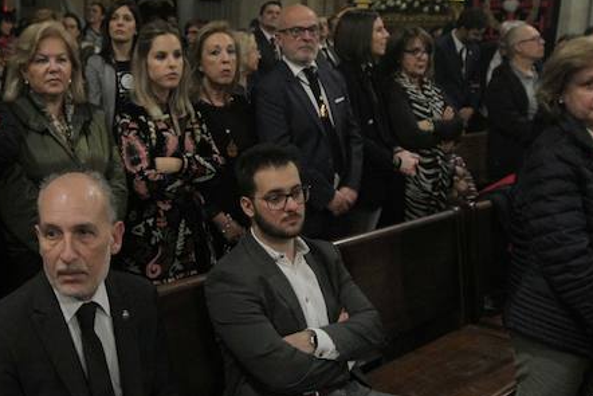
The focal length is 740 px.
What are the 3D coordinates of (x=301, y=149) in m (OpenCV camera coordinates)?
(0.02, -0.23, 3.58)

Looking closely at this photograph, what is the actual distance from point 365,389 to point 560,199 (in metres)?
0.83

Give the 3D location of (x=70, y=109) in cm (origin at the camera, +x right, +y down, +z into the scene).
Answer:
(-90, -35, 284)

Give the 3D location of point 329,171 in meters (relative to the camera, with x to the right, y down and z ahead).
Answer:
(0.15, -0.13, 3.68)

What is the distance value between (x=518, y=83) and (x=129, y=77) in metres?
2.22

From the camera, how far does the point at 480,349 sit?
3.29 meters

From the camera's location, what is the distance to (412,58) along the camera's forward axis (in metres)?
4.11

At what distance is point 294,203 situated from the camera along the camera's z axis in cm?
229

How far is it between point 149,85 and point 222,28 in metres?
0.51

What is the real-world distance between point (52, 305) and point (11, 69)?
1.36 meters

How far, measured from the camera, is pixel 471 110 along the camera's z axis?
5947 millimetres

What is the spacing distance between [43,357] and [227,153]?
1.75 metres

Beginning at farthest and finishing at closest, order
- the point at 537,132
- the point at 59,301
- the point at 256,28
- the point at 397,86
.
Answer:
the point at 256,28 → the point at 397,86 → the point at 537,132 → the point at 59,301

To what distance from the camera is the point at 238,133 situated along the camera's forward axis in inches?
137

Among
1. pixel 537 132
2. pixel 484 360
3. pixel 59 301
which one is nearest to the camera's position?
pixel 59 301

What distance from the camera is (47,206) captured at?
71.2 inches

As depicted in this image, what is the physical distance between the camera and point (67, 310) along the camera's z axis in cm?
183

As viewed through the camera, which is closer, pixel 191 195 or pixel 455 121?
pixel 191 195

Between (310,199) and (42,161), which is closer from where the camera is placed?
(42,161)

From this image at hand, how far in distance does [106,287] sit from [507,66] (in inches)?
127

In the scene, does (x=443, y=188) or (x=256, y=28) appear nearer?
(x=443, y=188)

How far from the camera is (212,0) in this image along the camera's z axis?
1082 centimetres

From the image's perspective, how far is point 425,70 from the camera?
14.0ft
